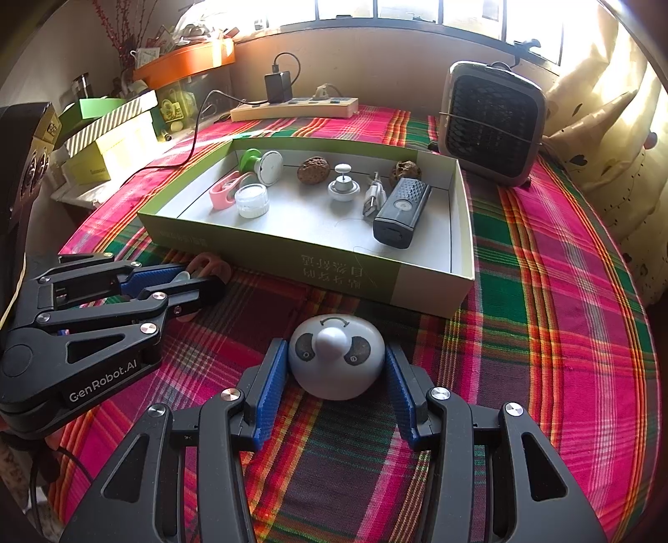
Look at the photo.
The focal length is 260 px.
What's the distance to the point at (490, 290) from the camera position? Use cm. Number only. 14.8
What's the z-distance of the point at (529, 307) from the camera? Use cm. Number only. 13.8
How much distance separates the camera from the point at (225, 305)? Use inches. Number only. 5.9
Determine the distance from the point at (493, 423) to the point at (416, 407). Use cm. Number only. 2.9
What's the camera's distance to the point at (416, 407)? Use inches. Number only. 2.8
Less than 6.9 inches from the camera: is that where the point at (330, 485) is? yep
